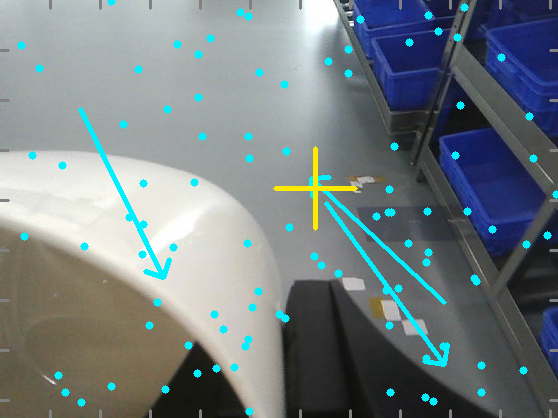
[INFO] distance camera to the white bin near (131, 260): 76 mm
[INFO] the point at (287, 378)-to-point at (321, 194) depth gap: 1526 mm
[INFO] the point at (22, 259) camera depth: 146 mm
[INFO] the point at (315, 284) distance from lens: 123 mm
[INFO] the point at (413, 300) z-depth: 1281 mm
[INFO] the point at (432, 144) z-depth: 1563 mm
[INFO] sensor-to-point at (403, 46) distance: 1839 mm
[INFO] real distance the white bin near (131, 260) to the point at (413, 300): 1316 mm
